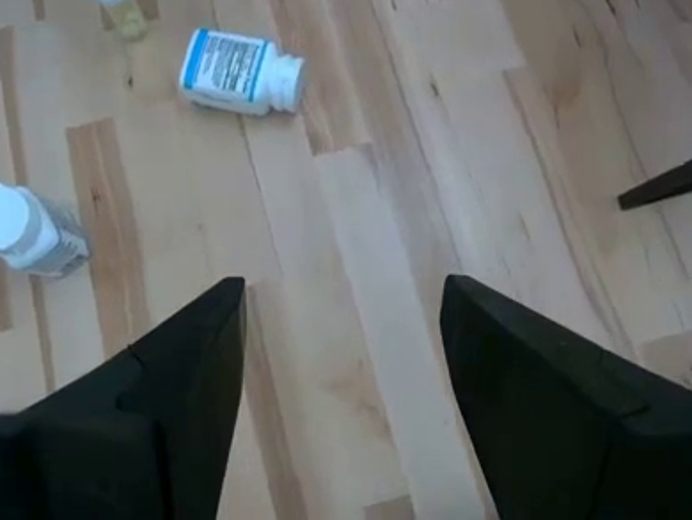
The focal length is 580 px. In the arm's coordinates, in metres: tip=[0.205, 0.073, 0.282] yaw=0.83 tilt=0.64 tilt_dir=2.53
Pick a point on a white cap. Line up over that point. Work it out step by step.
White cap: pixel (4, 219)
Where the gripper would land: (354, 349)
Offset right in the image ≈ -0.204 m
Offset up in the image ≈ 0.071 m
Image right, in the arm's axes = (cos(yaw), sin(yaw)) = (cos(0.83), sin(0.83)) = (0.675, 0.738)
Image up, in the arm's axes = (-sin(yaw), cos(yaw)) = (-0.738, 0.675)
Move = offset right × image right + offset up × image up = -0.204 × (0.675, 0.738) + 0.071 × (-0.738, 0.675) = (-0.190, -0.103) m
Target = tip + move = (0.205, 0.073) + (-0.190, -0.103) = (0.015, -0.030) m
Length of the move = √((-0.190)² + (-0.103)²) = 0.216 m
Lined up before the move (within 0.02 m)? 0.216 ≥ 0.02, so no
